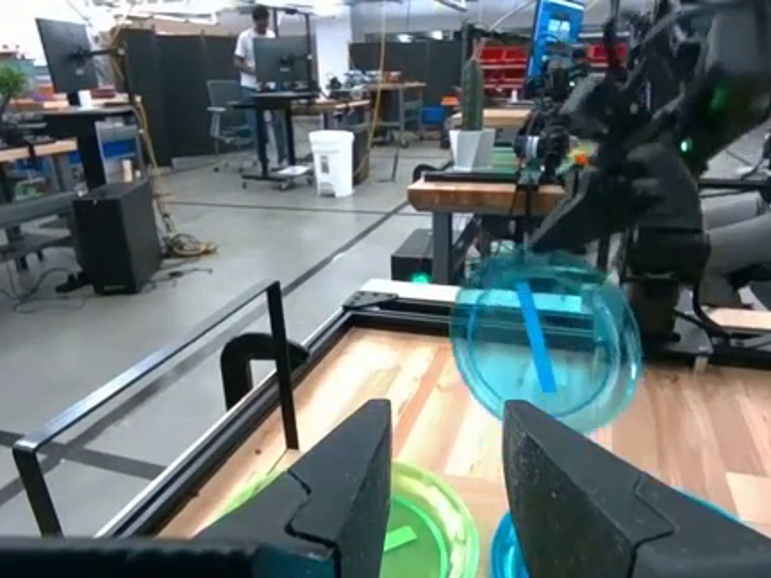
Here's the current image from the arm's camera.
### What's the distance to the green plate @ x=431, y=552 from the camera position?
342 mm

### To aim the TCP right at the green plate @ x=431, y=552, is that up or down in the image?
down

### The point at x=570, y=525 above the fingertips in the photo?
no

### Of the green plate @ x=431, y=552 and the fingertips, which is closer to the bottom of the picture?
the green plate @ x=431, y=552

